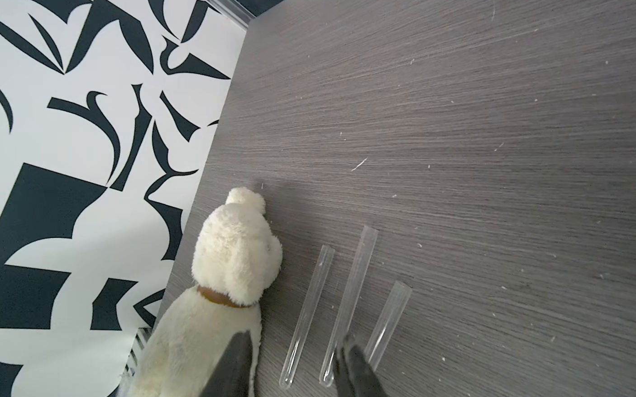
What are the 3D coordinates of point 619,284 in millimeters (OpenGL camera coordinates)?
(181, -47, -197)

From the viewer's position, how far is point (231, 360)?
0.09 metres

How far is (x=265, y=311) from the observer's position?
41.2 centimetres

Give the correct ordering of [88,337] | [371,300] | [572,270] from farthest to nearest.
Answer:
1. [88,337]
2. [371,300]
3. [572,270]

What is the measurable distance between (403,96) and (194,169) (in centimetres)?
53.6

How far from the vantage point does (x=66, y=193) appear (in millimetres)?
542

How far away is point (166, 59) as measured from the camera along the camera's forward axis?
63.6 centimetres

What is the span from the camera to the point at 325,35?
1.617 ft

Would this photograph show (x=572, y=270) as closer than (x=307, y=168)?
Yes

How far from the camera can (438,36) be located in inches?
13.11

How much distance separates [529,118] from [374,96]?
17.1 centimetres

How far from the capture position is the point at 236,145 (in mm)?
610

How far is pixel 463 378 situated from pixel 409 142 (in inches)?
7.78

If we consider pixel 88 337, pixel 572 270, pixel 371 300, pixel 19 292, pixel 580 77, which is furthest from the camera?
pixel 88 337

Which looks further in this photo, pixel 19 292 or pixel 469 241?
pixel 19 292

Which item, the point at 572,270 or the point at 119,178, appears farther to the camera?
the point at 119,178

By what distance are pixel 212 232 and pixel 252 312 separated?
0.11 m

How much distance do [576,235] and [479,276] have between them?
0.07 metres

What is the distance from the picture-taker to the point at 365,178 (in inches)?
13.82

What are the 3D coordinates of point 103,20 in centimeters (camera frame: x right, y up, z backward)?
(-41.7, 32.3, -54.7)

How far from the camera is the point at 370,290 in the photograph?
312 millimetres

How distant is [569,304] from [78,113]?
726 millimetres

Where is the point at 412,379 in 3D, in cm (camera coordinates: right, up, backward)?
(7.6, -13.8, -26.5)
